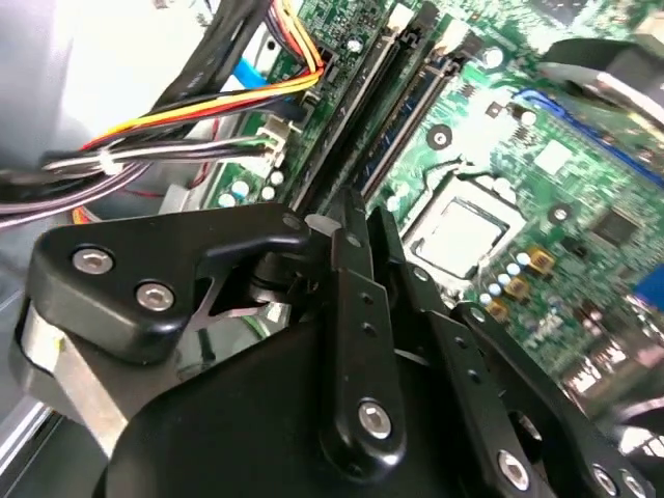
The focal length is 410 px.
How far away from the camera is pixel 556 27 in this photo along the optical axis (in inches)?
6.53

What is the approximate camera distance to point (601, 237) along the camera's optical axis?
0.210 metres

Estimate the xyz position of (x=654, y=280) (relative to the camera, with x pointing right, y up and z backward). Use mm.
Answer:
(173, -19, -217)

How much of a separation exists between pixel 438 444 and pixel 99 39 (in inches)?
8.46

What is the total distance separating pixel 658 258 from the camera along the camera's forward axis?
8.52 inches

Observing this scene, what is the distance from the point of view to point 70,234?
0.245ft

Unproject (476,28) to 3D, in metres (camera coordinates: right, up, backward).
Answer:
(0.060, 0.089, -0.167)

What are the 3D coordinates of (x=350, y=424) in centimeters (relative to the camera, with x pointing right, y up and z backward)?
(0.3, -2.7, -6.2)

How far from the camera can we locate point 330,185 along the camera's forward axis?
19.6cm

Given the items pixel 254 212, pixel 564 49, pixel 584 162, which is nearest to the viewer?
pixel 254 212

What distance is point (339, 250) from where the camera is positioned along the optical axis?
4.64 inches

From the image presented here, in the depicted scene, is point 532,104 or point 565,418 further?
point 532,104

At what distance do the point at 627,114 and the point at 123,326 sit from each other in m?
0.141

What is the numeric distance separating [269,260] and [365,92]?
0.096m

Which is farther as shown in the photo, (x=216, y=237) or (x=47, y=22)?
(x=47, y=22)

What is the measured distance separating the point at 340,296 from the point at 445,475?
0.131ft

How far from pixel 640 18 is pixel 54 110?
0.876 feet

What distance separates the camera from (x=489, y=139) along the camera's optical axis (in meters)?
0.188

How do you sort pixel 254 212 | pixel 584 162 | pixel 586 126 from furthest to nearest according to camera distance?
pixel 584 162
pixel 586 126
pixel 254 212

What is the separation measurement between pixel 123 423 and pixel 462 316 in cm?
9.0

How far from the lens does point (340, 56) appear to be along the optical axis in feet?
0.564

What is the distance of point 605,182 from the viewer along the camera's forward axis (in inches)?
7.76

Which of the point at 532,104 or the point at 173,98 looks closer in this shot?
the point at 173,98
